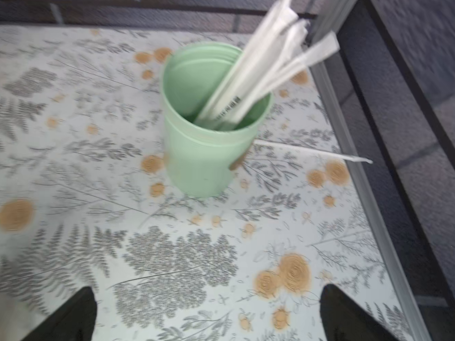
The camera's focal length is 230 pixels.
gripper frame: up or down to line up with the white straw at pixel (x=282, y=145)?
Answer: Down
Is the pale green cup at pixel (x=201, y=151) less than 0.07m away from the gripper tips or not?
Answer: Nope
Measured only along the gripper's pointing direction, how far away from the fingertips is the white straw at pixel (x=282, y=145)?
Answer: Roughly 0.291m
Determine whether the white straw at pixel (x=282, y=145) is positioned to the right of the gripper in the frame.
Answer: Yep
